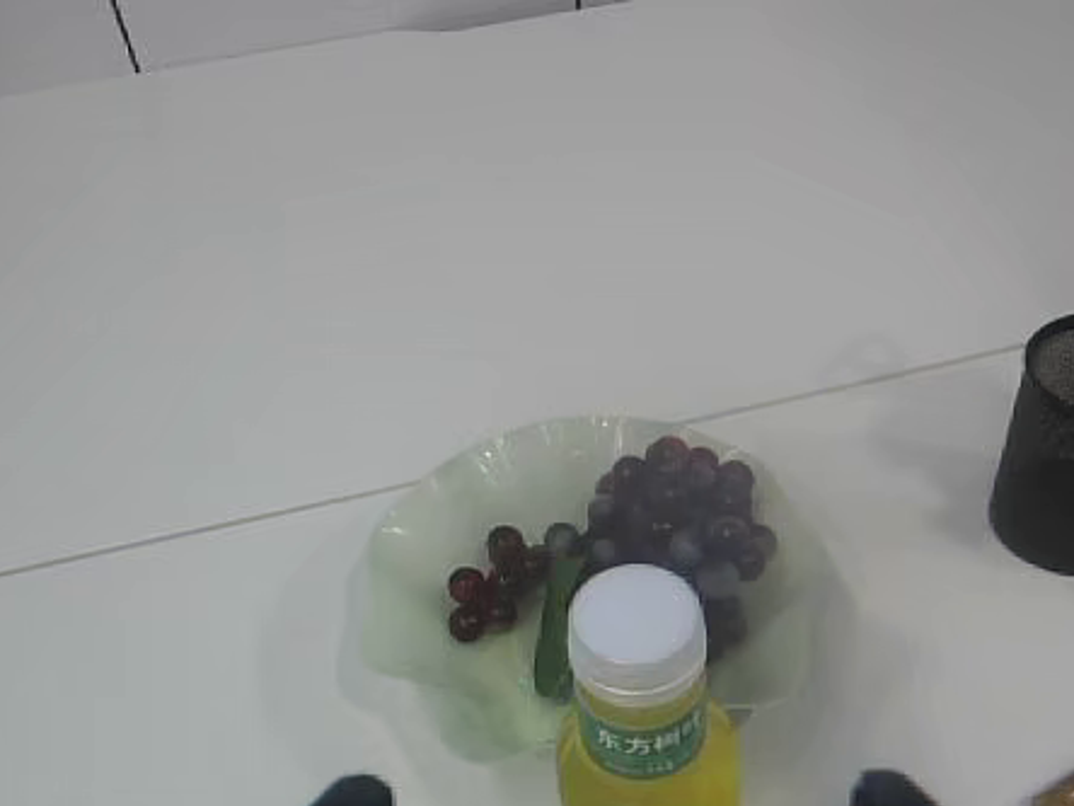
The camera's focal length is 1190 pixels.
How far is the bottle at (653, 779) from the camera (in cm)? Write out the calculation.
Physical size ≈ 5.7 cm
Edge pixels: (559, 784), (736, 776)
Size in the image = sqrt((736 - 559)^2 + (784 - 776)^2) = 177 px
Depth = focal length * physical size / size in the image = 1190 * 5.7 / 177 = 38.3 cm
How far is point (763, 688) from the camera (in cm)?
52.9
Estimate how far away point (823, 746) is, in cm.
54.4
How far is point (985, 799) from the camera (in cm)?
52.1
